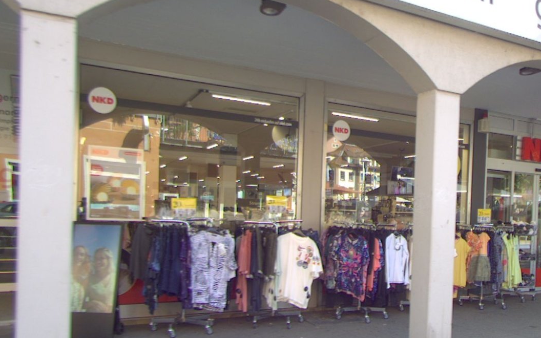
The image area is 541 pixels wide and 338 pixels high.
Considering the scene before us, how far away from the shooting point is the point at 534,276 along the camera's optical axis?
30.3 ft

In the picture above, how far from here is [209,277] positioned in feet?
19.2

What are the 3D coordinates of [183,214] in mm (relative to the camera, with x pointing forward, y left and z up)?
(6476, 1057, -555)

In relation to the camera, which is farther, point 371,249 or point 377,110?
point 377,110

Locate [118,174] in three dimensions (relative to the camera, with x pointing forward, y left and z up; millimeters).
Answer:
(6598, 1847, -92)

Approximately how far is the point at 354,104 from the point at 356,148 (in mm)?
4538

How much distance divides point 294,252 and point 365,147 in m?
7.56

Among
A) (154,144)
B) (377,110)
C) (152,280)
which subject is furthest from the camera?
(154,144)

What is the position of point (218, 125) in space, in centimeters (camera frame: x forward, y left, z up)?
(1105, 106, 86)

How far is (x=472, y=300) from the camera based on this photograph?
25.9 ft

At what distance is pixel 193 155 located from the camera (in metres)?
18.0

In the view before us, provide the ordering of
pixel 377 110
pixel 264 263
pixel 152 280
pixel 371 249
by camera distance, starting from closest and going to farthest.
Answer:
pixel 152 280 < pixel 264 263 < pixel 371 249 < pixel 377 110

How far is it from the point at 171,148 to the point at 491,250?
10.9 m

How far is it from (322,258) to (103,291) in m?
2.78

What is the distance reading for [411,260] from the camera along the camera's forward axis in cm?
473

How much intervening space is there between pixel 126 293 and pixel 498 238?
5469 millimetres

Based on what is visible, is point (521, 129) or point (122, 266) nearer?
point (122, 266)

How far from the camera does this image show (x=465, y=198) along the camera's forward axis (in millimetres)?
8520

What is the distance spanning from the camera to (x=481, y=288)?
8.62 m

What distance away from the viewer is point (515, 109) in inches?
347

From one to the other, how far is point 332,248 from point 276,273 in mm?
963

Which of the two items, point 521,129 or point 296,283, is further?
point 521,129

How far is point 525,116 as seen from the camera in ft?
30.3
